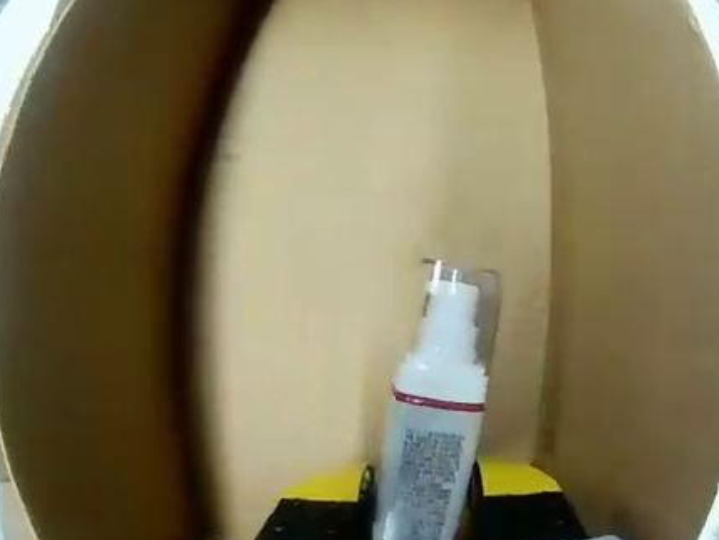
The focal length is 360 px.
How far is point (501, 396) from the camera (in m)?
0.13
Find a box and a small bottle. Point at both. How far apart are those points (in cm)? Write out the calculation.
Box: pixel (270, 113), depth ≈ 11.8 cm
Small bottle: pixel (441, 379), depth ≈ 10.0 cm
Difference in the image plane ≈ 11.8 cm
Depth difference = 11.8 - 10.0 = 1.8 cm
Total distance = √(difference in the image plane² + depth difference²) = √(11.8² + 1.8²) = 11.9 cm
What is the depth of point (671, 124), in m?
0.06
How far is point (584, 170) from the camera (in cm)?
9.8
